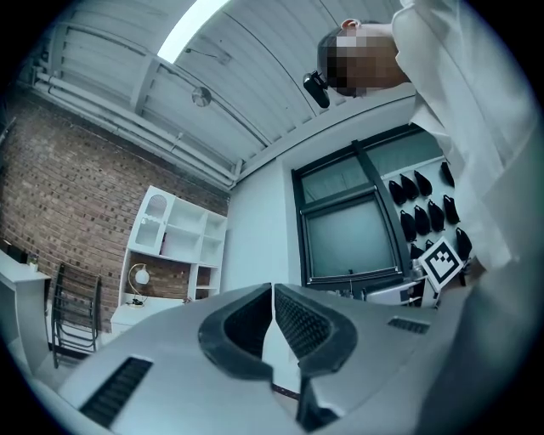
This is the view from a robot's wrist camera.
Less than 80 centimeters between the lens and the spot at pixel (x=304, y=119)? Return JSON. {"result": false}
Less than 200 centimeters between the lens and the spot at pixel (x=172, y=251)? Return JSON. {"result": true}
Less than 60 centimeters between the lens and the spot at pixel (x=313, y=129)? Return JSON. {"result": false}
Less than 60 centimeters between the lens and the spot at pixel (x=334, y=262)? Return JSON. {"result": false}
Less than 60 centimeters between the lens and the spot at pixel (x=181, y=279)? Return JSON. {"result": false}
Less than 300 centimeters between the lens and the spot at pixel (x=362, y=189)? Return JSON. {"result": true}
